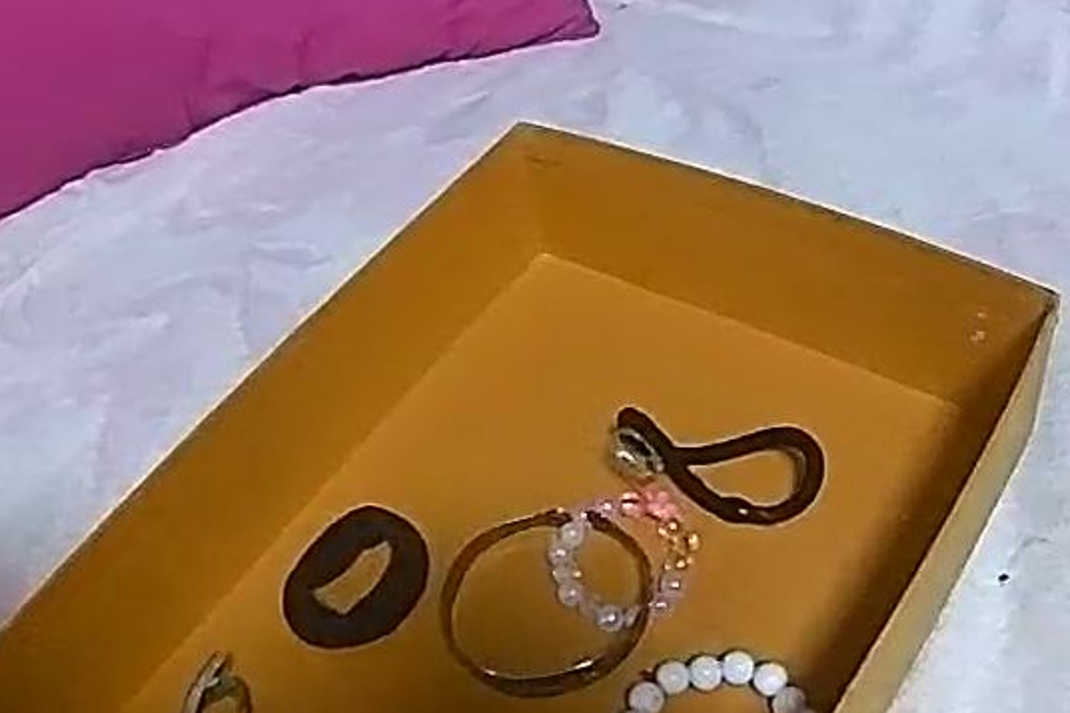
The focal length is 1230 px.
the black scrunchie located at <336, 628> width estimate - 4.9 cm
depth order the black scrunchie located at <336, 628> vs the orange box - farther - The orange box
